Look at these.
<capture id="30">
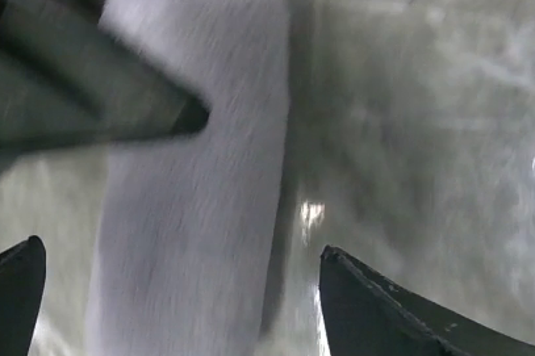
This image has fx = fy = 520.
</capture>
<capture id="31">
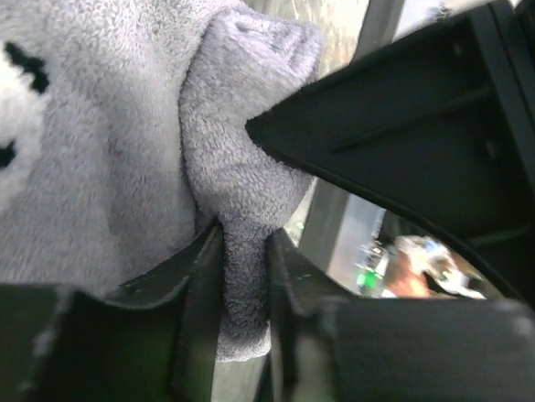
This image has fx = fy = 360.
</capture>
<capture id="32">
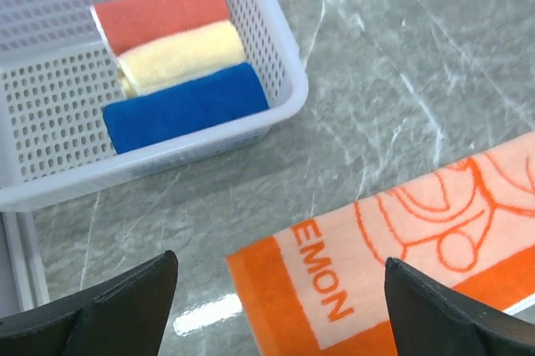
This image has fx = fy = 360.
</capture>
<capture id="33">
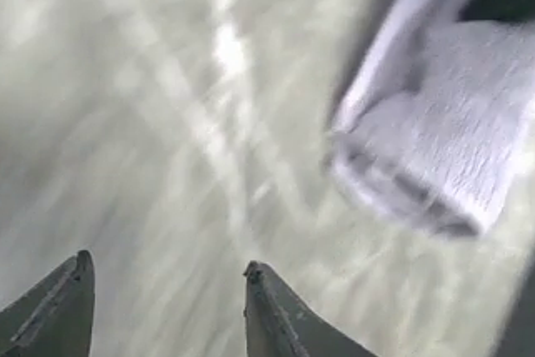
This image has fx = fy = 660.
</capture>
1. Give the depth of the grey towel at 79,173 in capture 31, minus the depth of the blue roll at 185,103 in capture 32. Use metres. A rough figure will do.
-0.25 m
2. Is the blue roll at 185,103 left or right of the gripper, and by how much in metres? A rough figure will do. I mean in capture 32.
left by 0.10 m
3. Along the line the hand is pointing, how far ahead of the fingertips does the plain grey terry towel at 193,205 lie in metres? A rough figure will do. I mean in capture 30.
about 0.02 m
